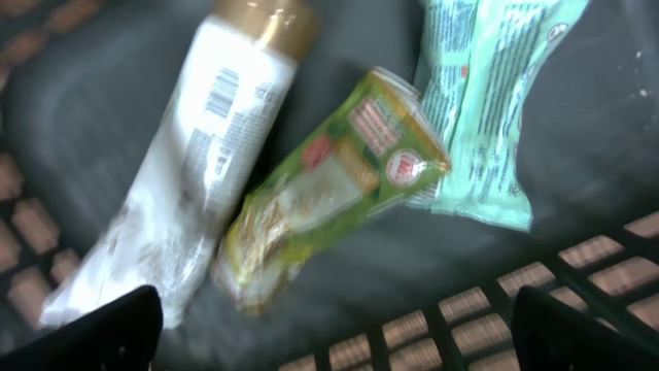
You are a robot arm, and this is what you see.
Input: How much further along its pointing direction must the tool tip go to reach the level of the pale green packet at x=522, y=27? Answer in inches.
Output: 3.9 in
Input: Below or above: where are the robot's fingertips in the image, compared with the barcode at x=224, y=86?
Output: below
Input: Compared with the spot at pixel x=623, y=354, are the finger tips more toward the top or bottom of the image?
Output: top
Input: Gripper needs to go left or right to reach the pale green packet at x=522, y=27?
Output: right
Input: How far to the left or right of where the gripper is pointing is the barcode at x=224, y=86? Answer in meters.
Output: left: 0.047 m
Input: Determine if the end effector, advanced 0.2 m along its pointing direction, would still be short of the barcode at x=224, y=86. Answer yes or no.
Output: no
